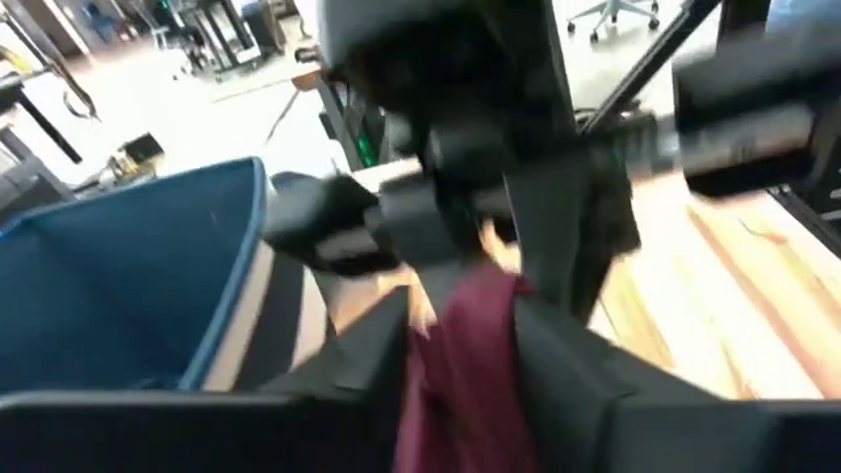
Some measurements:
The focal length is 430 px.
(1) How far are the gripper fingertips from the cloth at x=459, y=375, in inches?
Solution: About 0.9 in.
